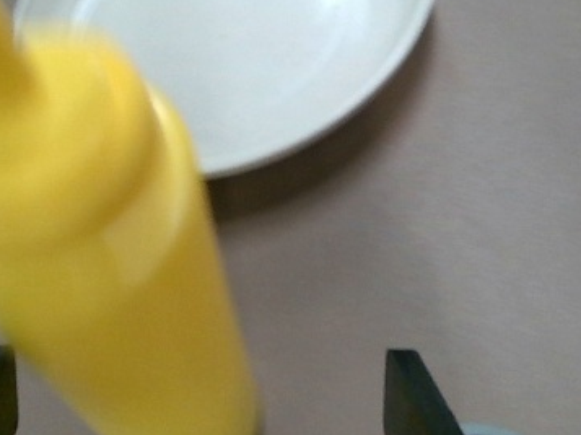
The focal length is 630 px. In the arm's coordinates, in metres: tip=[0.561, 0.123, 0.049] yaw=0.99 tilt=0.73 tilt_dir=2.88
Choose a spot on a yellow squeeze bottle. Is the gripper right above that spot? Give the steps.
Yellow squeeze bottle: at (54, 194)
Spot straight below the gripper: (206, 362)
Offset right in the image ≈ 0.007 m, ignoring height (the point only appears left of the landing spot because of the viewpoint)
Offset up in the image ≈ 0.004 m
Image right, in the arm's axes = (cos(yaw), sin(yaw)) = (cos(0.99), sin(0.99)) = (0.549, 0.836)
Image up, in the arm's axes = (-sin(yaw), cos(yaw)) = (-0.836, 0.549)
Move = offset right × image right + offset up × image up = 0.007 × (0.549, 0.836) + 0.004 × (-0.836, 0.549) = (0.000, 0.008) m
Target = tip + move = (0.561, 0.123) + (0.000, 0.008) = (0.561, 0.131) m
Distance to move = √(0.000² + 0.008²) = 0.008 m
Lined up (within 0.02 m)? 0.008 < 0.02, so yes
